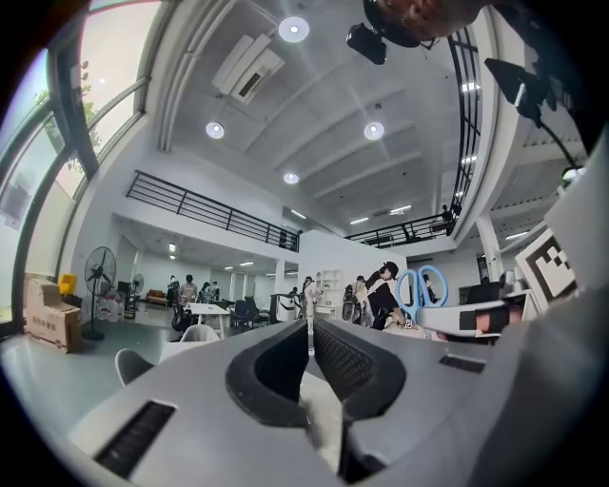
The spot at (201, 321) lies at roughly 6 feet from the camera.
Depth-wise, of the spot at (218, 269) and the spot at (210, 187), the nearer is the spot at (210, 187).
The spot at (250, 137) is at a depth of 13 feet.
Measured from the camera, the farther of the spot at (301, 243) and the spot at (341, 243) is the spot at (301, 243).
